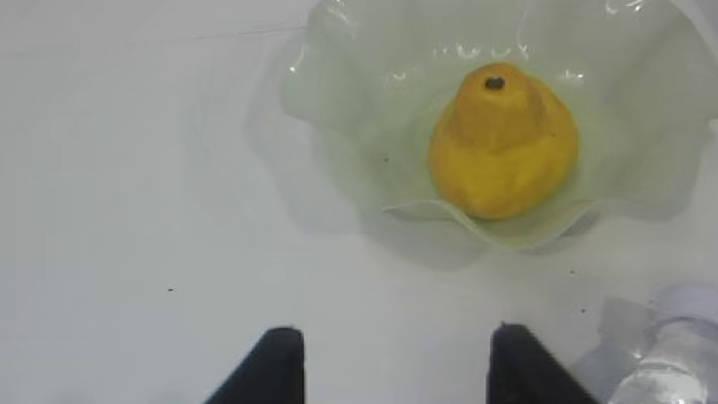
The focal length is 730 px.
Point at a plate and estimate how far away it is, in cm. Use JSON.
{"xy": [353, 32], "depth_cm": 41.4}
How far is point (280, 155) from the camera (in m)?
0.412
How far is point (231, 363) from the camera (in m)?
0.333
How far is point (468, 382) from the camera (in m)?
0.324
